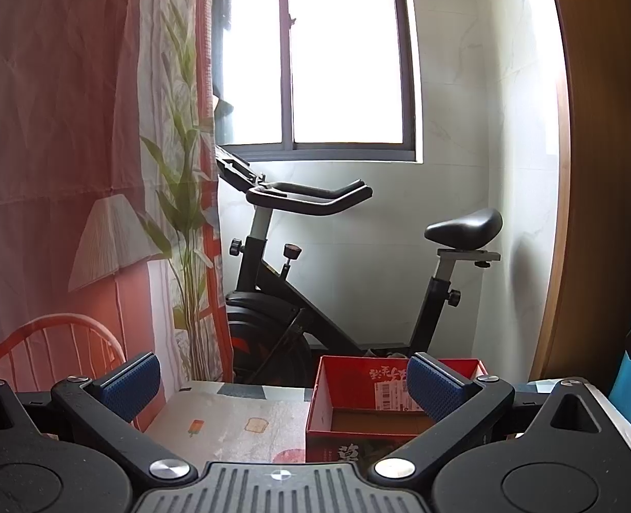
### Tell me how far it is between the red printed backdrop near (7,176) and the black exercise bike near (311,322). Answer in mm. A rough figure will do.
~994 millimeters

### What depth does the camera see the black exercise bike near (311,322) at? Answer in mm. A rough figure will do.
~1204 millimeters

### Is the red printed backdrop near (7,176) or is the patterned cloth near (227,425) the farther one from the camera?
The patterned cloth

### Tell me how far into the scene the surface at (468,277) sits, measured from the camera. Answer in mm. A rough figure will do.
~1421 millimeters

